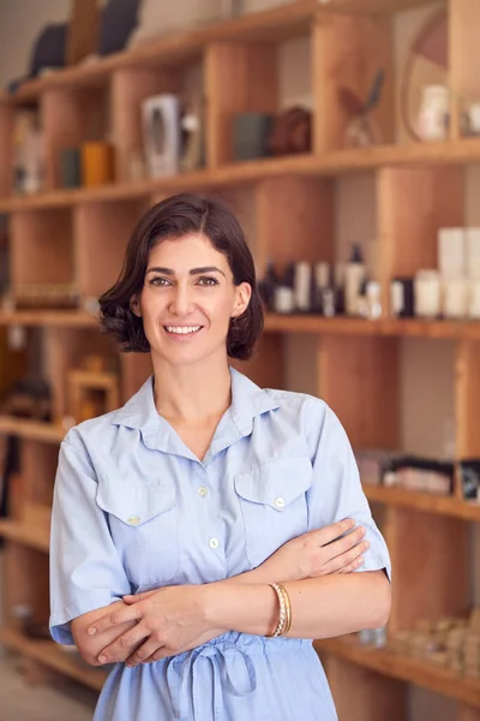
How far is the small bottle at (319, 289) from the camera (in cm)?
348.0
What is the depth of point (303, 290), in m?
3.53
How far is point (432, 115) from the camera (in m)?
3.06
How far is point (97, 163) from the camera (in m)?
4.50
